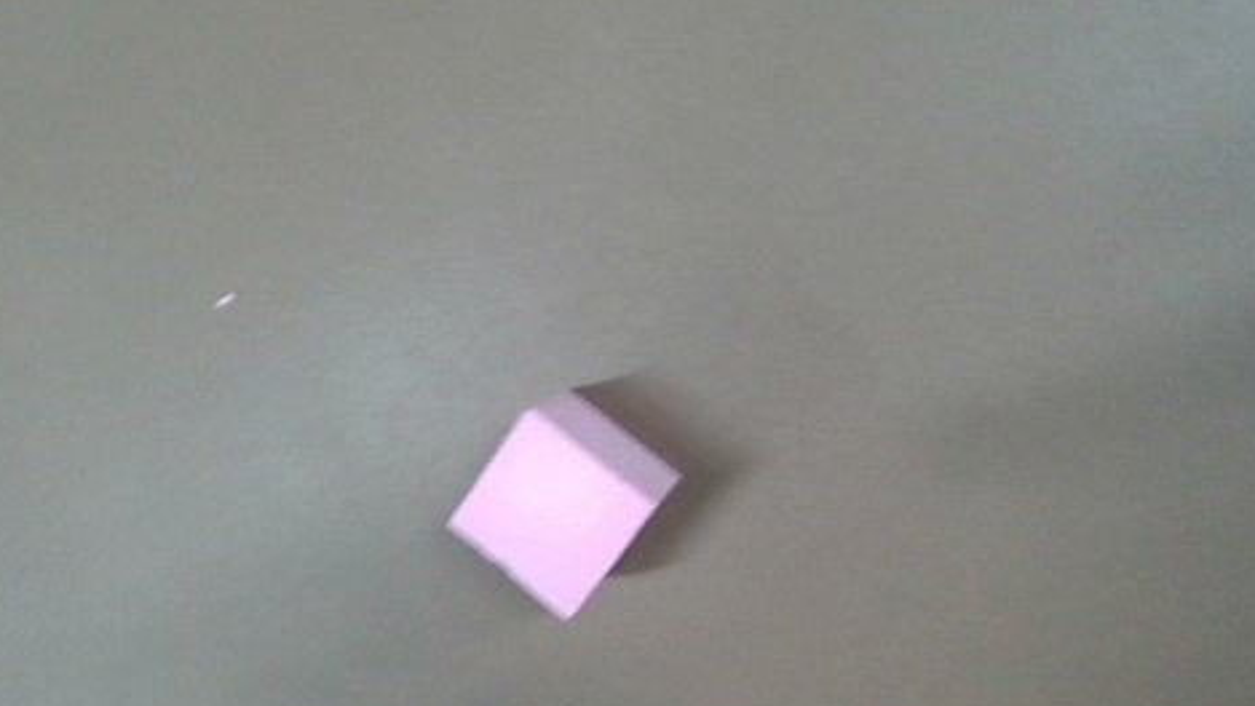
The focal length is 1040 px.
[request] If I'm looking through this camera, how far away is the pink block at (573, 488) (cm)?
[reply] about 40.0 centimeters
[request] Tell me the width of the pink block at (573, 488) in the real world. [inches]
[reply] about 2.4 inches
